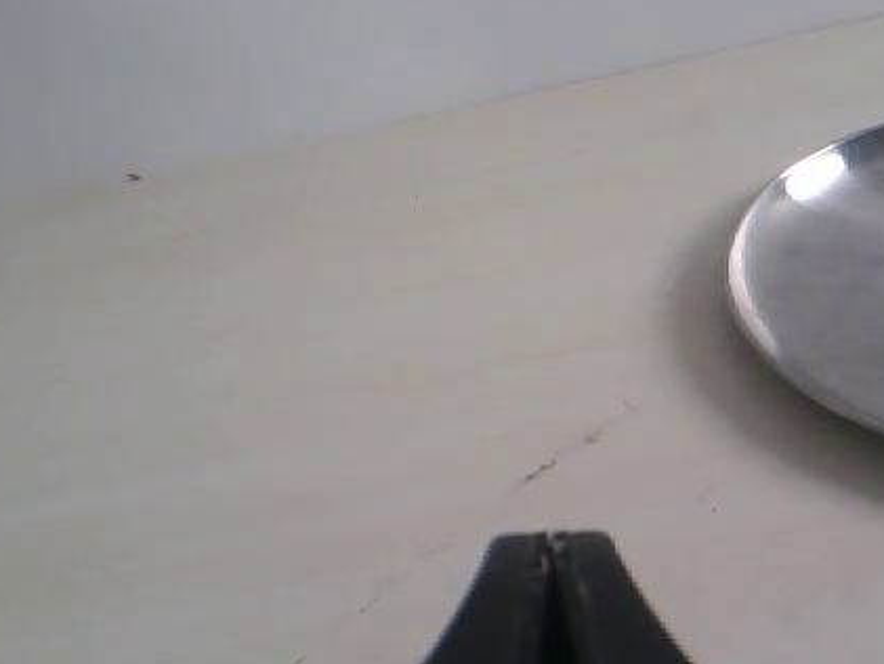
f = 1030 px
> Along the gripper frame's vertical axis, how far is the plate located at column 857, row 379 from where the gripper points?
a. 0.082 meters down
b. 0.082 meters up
a
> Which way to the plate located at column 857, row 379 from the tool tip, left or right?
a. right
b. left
a
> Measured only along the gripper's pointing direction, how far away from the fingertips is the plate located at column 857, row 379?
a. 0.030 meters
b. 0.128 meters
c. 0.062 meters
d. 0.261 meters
d
